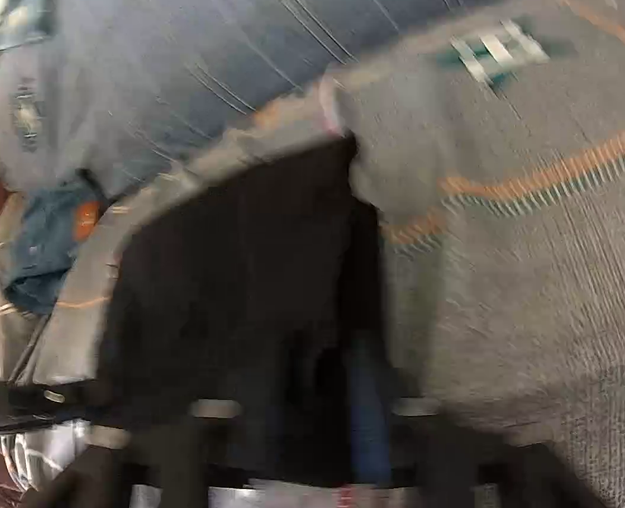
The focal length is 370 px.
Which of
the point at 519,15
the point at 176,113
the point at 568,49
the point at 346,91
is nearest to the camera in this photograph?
the point at 568,49

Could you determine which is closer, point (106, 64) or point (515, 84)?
point (515, 84)

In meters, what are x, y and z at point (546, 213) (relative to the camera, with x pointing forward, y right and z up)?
(0.121, 0.093, 0.015)

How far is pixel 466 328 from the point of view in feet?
0.397

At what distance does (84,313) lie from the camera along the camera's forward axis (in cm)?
38.9

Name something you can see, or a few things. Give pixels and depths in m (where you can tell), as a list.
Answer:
- blanket (601, 251): 0.098 m
- pants (244, 263)

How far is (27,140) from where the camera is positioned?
558 mm

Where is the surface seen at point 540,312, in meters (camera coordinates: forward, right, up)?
(0.105, 0.078, -0.021)

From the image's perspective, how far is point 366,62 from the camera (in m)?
0.315

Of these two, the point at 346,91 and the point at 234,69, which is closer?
the point at 346,91

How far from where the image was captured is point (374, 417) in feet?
0.295

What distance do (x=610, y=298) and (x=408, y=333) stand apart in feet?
0.259

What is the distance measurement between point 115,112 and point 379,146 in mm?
481

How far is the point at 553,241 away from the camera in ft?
0.374

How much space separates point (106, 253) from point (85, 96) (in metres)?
0.284

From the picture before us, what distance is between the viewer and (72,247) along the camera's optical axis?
0.545 metres

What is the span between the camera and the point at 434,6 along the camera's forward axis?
0.319 meters

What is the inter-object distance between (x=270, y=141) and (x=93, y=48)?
39.5 centimetres
